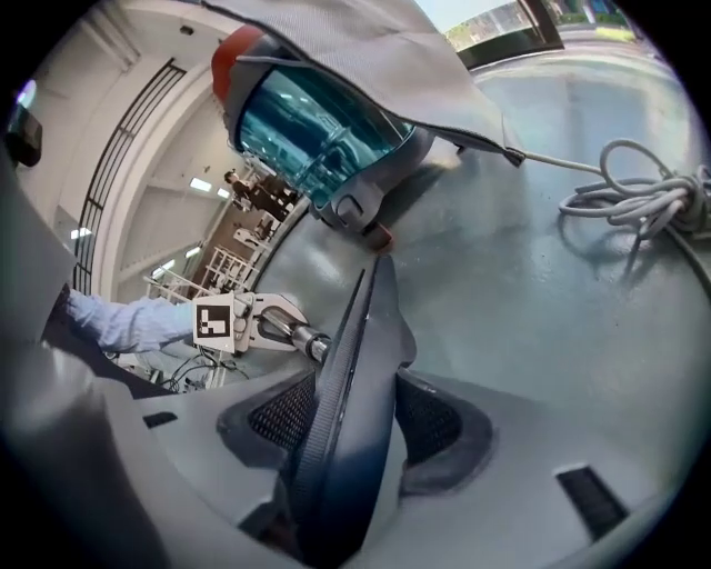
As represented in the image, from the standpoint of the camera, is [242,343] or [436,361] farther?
[242,343]

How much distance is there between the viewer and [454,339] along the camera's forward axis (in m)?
0.142

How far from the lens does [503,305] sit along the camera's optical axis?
12.2 centimetres

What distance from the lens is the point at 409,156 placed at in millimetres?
225

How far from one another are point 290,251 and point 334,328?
68.3 cm

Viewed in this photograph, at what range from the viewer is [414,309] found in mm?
188

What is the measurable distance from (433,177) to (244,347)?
47.8 centimetres

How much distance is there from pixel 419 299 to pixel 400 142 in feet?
0.821

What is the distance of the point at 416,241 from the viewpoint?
0.236m

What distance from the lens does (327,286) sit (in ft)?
1.189

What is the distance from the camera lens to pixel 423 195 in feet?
0.895

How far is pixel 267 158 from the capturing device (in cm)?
23.8

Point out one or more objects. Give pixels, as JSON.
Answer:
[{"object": "nozzle", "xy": [361, 333]}]

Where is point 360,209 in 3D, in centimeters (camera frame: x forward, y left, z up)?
(23.4, -0.8, 11.5)

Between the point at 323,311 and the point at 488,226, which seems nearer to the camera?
the point at 488,226

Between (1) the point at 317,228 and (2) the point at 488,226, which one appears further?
(1) the point at 317,228

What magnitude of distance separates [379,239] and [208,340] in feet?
1.026

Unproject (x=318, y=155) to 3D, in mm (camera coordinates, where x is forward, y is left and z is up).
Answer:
(224, 58, 212)
